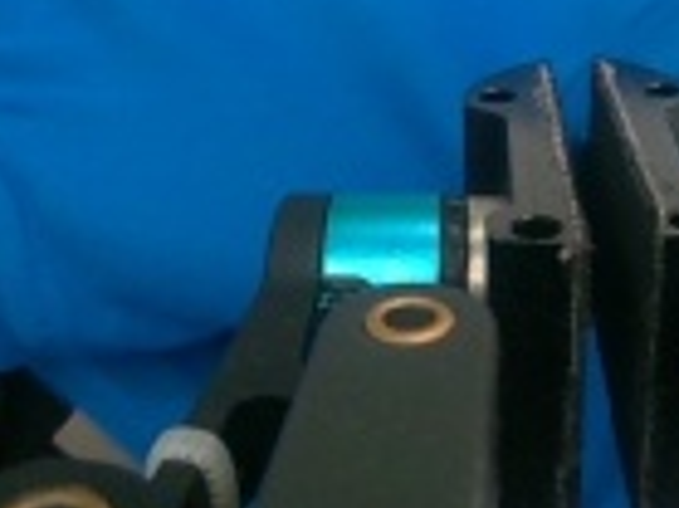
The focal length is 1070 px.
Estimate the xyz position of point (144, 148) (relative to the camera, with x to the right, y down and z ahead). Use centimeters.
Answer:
(-3.1, -1.7, 17.8)

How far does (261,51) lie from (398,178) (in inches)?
1.29

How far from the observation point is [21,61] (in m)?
0.184

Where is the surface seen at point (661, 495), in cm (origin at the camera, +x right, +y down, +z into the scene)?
(2.9, 2.1, 9.3)

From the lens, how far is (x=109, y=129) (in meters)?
0.179

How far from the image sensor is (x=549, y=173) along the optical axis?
0.094 m

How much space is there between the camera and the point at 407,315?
3.02 inches

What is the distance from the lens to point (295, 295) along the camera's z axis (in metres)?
0.085

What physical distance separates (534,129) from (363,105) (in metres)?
0.077

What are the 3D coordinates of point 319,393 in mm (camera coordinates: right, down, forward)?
(-1, 9, 68)

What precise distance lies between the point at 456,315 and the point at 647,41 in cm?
10.8

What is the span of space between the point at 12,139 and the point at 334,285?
0.107m

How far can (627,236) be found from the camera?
91 millimetres

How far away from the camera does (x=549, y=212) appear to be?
0.087m

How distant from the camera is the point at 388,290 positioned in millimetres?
77

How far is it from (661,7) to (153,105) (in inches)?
3.39

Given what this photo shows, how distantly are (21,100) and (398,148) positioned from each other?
0.063 m

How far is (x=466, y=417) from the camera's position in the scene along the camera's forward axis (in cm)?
6.4
